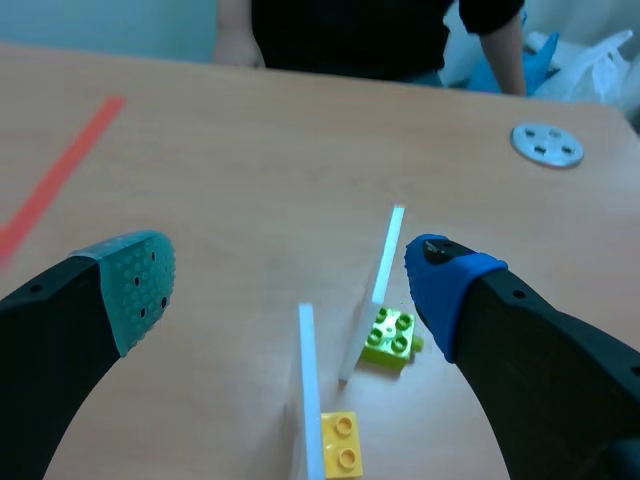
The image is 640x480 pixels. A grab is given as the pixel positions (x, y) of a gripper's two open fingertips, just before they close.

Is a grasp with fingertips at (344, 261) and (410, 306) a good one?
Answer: Yes

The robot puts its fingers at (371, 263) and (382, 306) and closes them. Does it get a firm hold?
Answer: No

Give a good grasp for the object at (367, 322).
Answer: [[351, 276], [402, 291]]

